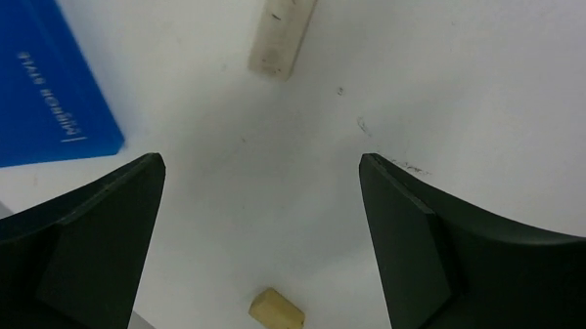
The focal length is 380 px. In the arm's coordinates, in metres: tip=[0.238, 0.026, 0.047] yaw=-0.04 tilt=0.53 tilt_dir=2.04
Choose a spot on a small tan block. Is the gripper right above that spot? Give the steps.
Small tan block: pixel (271, 309)
Spot straight below the gripper: (292, 111)
Gap right in the image: about -0.010 m
Gap up in the image: about -0.141 m
Image right, in the arm's axes = (cos(yaw), sin(yaw)) = (cos(-0.04), sin(-0.04)) = (0.999, -0.040)
Image up, in the arm's axes = (-sin(yaw), cos(yaw)) = (0.040, 0.999)
Move = gap right * image right + gap up * image up = -0.010 * (0.999, -0.040) + (-0.141) * (0.040, 0.999) = (-0.016, -0.140) m
New position = tip + move = (0.238, 0.026) + (-0.016, -0.140) = (0.222, -0.114) m
Distance to move = sqrt((-0.016)^2 + (-0.140)^2) = 0.141 m
Lined up (within 0.02 m)? 0.141 >= 0.02, so no
